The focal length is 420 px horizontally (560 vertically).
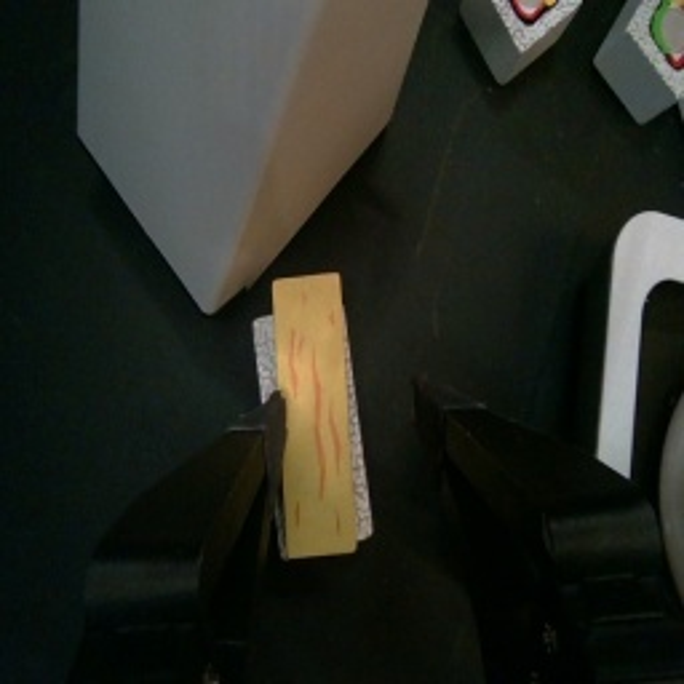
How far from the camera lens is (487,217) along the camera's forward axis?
0.180m

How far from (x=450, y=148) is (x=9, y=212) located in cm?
17.5

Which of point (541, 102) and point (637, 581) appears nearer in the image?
point (637, 581)

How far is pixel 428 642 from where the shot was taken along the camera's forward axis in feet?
0.565

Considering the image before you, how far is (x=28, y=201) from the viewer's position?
0.158m

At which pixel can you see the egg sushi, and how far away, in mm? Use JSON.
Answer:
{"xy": [321, 404], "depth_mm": 142}

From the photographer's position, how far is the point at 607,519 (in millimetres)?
72

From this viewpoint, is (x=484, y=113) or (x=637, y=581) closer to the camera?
(x=637, y=581)

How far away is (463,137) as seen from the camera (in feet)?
0.588

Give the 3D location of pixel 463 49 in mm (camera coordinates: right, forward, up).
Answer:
(52, 180, 96)

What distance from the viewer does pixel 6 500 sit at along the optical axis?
15.4cm

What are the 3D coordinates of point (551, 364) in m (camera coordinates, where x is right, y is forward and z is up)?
(0.091, 0.181, -0.006)

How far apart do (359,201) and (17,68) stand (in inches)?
5.35

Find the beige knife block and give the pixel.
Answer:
[255,121]

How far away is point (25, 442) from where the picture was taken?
6.12 inches

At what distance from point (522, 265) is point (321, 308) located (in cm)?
9.5

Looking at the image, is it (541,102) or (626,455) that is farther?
(541,102)

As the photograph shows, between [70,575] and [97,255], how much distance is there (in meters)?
0.092

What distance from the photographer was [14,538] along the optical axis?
0.507ft
